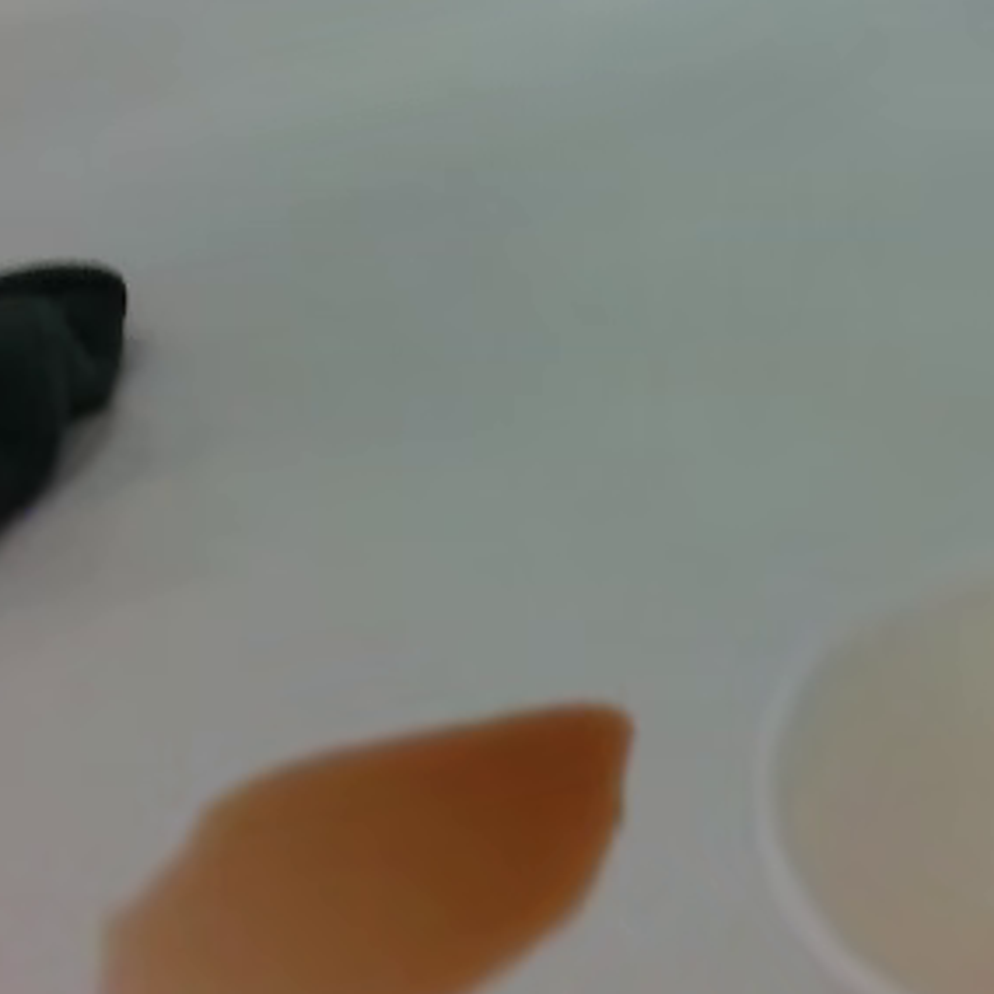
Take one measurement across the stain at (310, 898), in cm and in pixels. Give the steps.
Actual span ≈ 6.8 cm
Opposite edges: (106, 946), (614, 829)
Apparent span = √((614 − 106)² + (946 − 829)²) = 521 px
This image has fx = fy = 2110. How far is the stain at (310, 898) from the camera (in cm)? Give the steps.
Depth = focal length × actual span ÷ apparent span = 2110 × 6.8 ÷ 521 = 27.5 cm
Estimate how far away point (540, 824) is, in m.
0.295
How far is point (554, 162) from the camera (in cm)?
52.3
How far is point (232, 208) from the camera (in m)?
0.508
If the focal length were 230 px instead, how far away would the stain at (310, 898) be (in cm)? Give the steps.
Depth = focal length × actual span ÷ apparent span = 230 × 6.8 ÷ 521 = 3.0 cm
